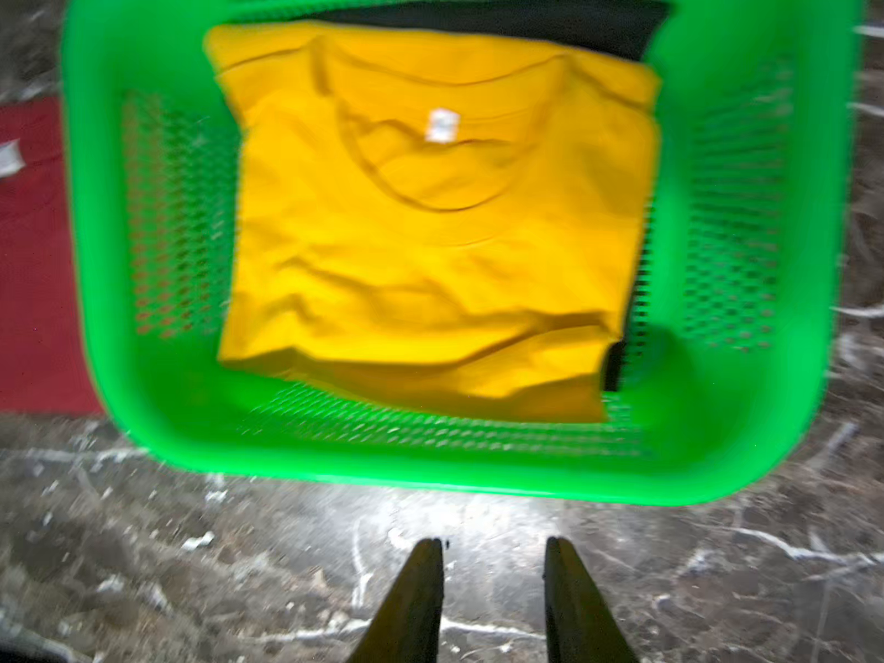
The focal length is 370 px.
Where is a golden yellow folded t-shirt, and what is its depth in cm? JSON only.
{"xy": [433, 247], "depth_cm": 21.9}
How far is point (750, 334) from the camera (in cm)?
17.9
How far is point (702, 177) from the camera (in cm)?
21.4
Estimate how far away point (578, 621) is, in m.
0.065
